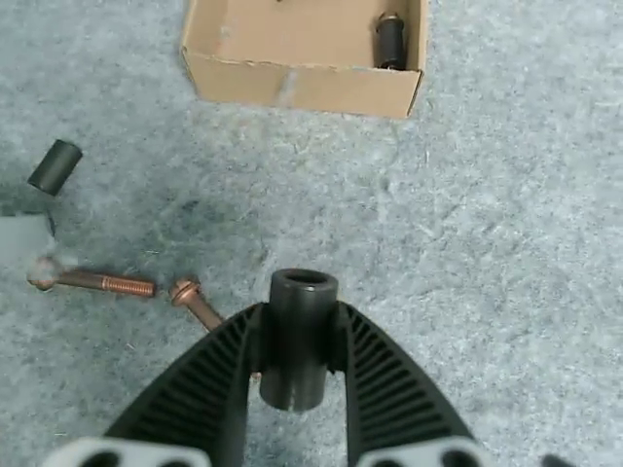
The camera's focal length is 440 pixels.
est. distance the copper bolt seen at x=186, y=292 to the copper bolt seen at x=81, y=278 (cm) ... 7
